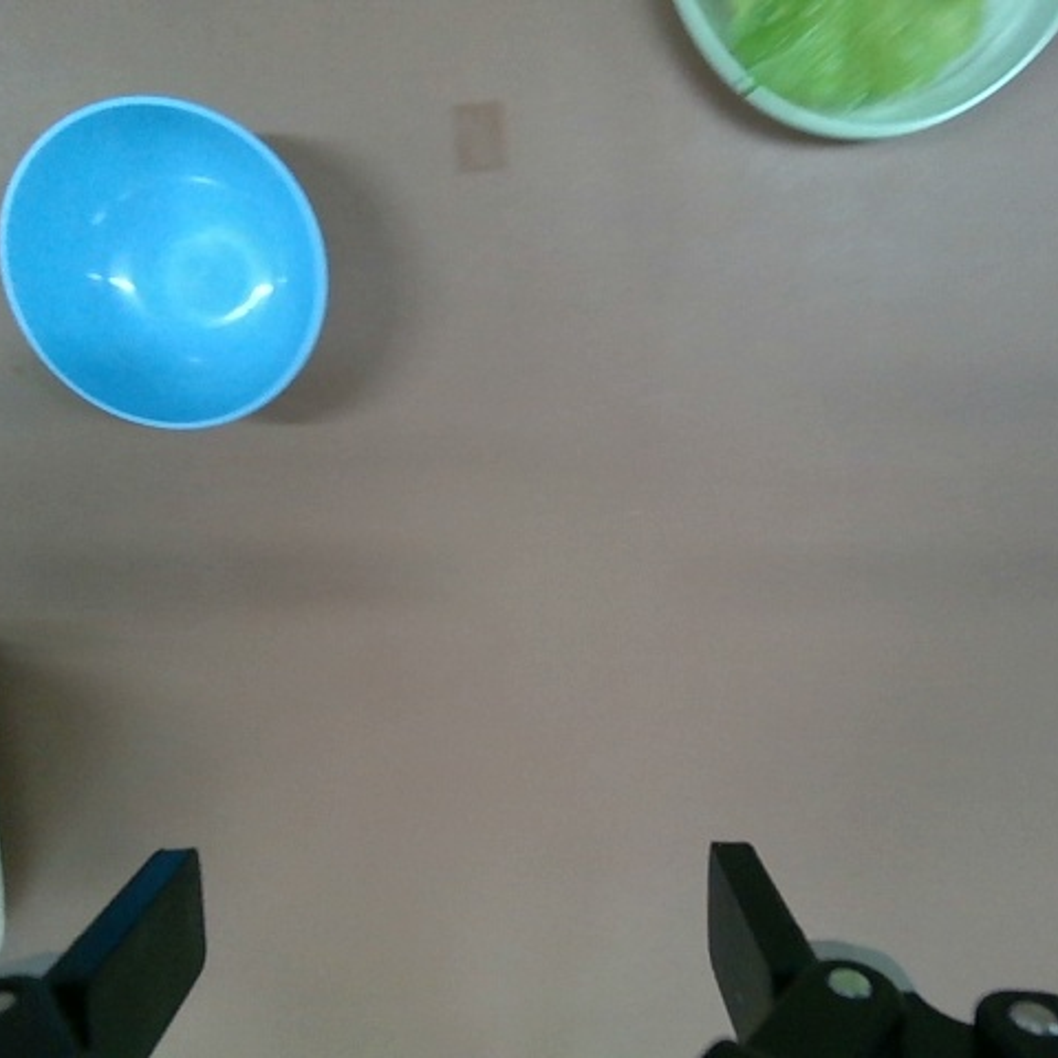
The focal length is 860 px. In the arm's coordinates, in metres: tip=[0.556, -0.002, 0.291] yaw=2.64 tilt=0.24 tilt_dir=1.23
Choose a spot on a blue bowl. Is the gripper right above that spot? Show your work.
Blue bowl: pixel (162, 252)
Going straight down, the gripper lands at: (469, 474)
Error right in the image ≈ -0.140 m
Error up in the image ≈ 0.115 m
Image right, in the arm's axes = (cos(yaw), sin(yaw)) = (cos(2.64), sin(2.64)) = (-0.877, 0.481)
Image up, in the arm's axes = (-sin(yaw), cos(yaw)) = (-0.481, -0.877)
Move = error right × image right + error up × image up = -0.140 × (-0.877, 0.481) + 0.115 × (-0.481, -0.877) = (0.067, -0.168) m
Goal = tip + move = (0.556, -0.002) + (0.067, -0.168) = (0.623, -0.170) m
Distance to move = √(0.067² + (-0.168)²) = 0.181 m
Lined up (within 0.02 m)? 0.181 ≥ 0.02, so no
